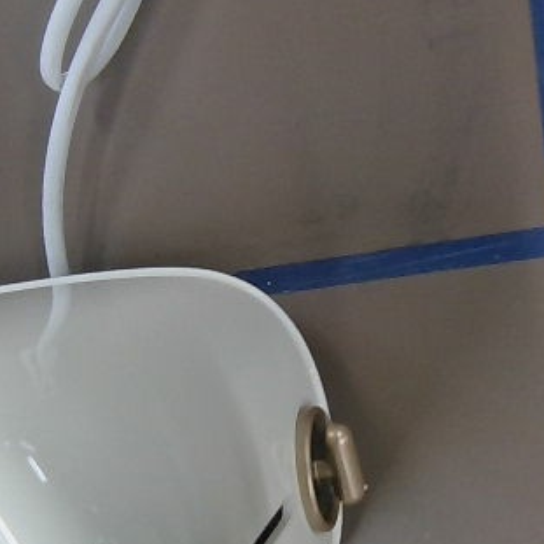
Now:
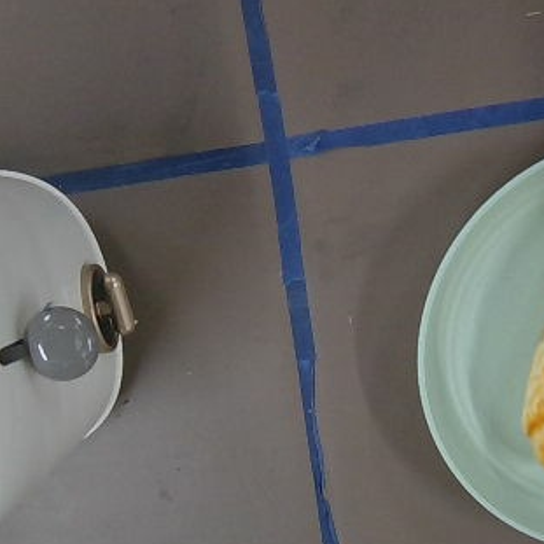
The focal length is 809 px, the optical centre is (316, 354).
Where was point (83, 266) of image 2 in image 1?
[299, 413]
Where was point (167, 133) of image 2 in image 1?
[414, 214]
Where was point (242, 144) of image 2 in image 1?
[521, 228]
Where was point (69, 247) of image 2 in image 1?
[280, 389]
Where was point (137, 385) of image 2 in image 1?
[357, 540]
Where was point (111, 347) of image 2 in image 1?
[329, 523]
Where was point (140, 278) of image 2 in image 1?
[370, 412]
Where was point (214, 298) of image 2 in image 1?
[467, 438]
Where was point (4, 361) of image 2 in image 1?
out of view
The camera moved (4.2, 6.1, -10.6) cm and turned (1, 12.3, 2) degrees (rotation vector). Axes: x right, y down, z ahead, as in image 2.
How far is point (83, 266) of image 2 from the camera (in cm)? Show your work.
Match in image 1: (299, 413)
Lens distortion: small
Corrected for the turn = (299, 413) rotated by (-1, -12.3, -2) degrees = (124, 433)
Shift in y = 433 - 266 = 167 px
Pixels from centre = 433 - 354 = 79 px
Depth = (focal length · move down - pixels from centre · move ahead) / shift = (809 · 6.1 - 79 · (-10.6)) / 167 = (4934.9 - (-837.4)) / 167 = 5772.3 / 167 = 34.6 cm
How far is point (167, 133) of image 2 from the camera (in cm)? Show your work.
Match in image 1: (414, 214)
Lens distortion: small
Corrected for the turn = (414, 214) rotated by (-1, -12.3, -2) degrees = (235, 229)
Shift in y = 229 - 133 = 96 px
Pixels from centre = 229 - 354 = -125 px
Depth = (focal length · move down - pixels from centre · move ahead) / shift = (809 · 6.1 - (-125) · (-10.6)) / 96 = (4934.9 - 1325) / 96 = 3609.9 / 96 = 37.6 cm
